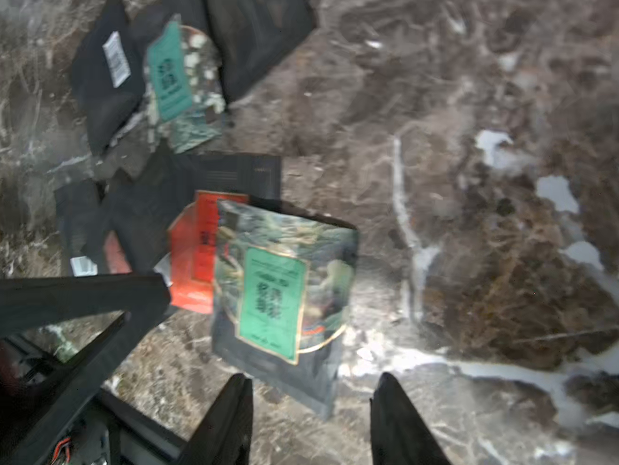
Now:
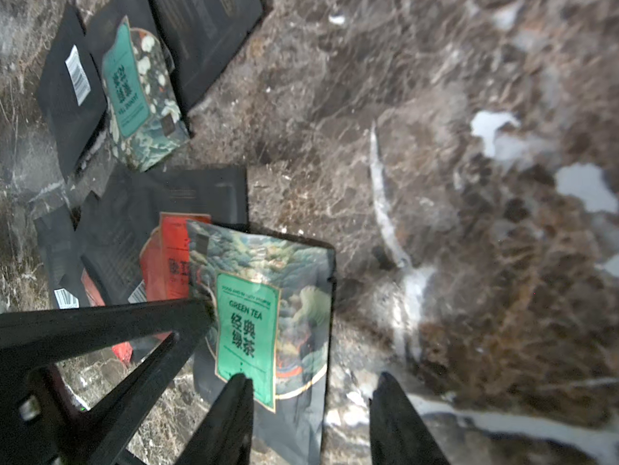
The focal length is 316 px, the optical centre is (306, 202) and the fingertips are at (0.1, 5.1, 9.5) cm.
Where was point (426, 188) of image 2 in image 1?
[437, 186]
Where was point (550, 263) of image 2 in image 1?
[527, 248]
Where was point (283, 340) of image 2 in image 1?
[308, 304]
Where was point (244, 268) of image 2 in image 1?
[274, 243]
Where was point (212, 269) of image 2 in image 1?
[241, 243]
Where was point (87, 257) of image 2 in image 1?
[119, 227]
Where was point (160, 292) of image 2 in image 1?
[187, 261]
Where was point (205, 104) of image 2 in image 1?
[246, 100]
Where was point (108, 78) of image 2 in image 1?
[151, 66]
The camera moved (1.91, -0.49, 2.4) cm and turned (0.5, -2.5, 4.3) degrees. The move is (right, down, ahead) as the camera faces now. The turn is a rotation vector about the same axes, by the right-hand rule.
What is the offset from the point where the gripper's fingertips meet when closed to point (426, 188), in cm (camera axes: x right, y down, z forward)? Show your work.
In image 1: (437, 186)
Lens distortion: small
With the camera's turn undone = (437, 186) rotated by (-0.5, 2.5, -4.3) degrees = (452, 178)
Shift in x = 452 - 426 = 26 px
Pixels from centre = 452 - 306 = 146 px
Depth = (focal length · move right - pixels from centre · move ahead) / shift = (316 · 1.91 - 146 · 2.4) / 26 = (603.56 - 350.4) / 26 = 253.16 / 26 = 9.7 cm
Right of the camera = (x - centre x) · depth / focal length = (426 - 306) · 9.7 / 316 = 3.7 cm
Down from the camera = (y - centre y) · depth / focal length = (188 - 202) · 9.7 / 316 = -0.4 cm
Offset = (right, down, depth) - fingertips = (3.7, -0.4, 9.7) - (0.1, 5.1, 9.5) = (3.6, -5.5, 0.2) cm
Between the fingers? no
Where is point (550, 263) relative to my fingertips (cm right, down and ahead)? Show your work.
In image 1: (527, 248)
Lens distortion: small
With the camera's turn undone = (527, 248) rotated by (-0.5, 2.5, -4.3) degrees = (552, 235)
Shift in y = 235 - 263 = -28 px
Pixels from centre = 235 - 202 = 33 px
Depth = (focal length · move down - pixels from centre · move ahead) / shift = (316 · (-0.49) - 33 · 2.4) / (-28) = (-154.84 - 79.2) / (-28) = -234.04 / (-28) = 8.4 cm
Right of the camera = (x - centre x) · depth / focal length = (550 - 306) · 8.4 / 316 = 6.5 cm
Down from the camera = (y - centre y) · depth / focal length = (263 - 202) · 8.4 / 316 = 1.6 cm
Offset = (right, down, depth) - fingertips = (6.5, 1.6, 8.4) - (0.1, 5.1, 9.5) = (6.4, -3.5, -1.1) cm
Between the fingers? no
